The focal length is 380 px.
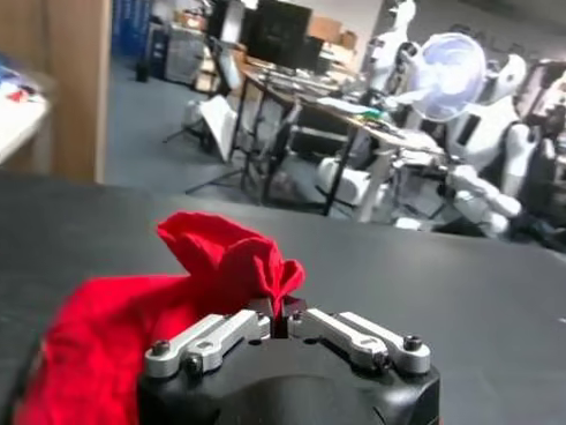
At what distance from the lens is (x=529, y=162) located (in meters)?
1.89

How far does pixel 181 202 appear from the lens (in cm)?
59.8

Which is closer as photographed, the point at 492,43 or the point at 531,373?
the point at 531,373

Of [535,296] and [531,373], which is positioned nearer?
[531,373]

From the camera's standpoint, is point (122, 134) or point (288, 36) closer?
point (288, 36)

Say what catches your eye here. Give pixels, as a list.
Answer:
- red cloth (226, 265)

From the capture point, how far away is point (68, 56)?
1.00 metres

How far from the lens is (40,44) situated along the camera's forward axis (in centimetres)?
112.9

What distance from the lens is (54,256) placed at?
400mm

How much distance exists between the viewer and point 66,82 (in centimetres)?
101.9

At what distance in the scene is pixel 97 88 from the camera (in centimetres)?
88.1

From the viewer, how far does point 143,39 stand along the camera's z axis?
21.019 ft

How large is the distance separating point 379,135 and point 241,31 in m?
1.72

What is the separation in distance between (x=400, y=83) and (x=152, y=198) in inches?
105.00

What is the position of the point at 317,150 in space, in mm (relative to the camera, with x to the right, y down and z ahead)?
(363, -659, 4093)

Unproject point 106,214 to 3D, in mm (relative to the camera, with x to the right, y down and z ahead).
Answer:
(-242, 2, 505)

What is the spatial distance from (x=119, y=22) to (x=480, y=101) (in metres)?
6.49

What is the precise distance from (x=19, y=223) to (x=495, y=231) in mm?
2272
